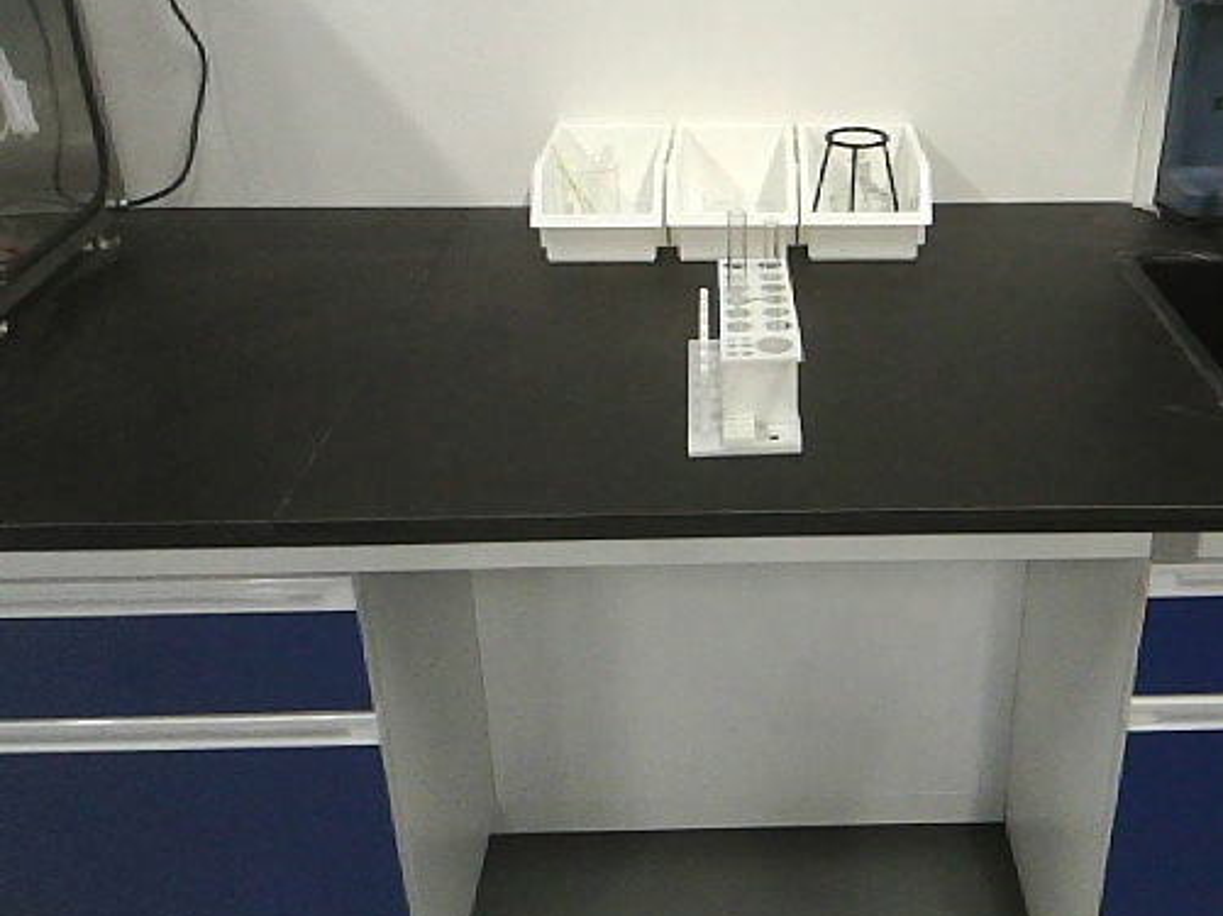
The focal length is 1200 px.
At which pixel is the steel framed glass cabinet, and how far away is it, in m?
(45, 69), 1.500 m
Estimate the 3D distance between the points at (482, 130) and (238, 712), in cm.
79.9
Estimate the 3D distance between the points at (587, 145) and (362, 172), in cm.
30.9
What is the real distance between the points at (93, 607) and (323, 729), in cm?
22.0
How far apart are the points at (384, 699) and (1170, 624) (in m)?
0.700
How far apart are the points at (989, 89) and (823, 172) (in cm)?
24.2
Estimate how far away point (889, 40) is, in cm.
153.7
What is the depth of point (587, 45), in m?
1.530
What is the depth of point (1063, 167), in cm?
161.0
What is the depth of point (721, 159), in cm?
158.1
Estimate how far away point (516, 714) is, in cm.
151.9
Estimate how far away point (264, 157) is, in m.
1.603
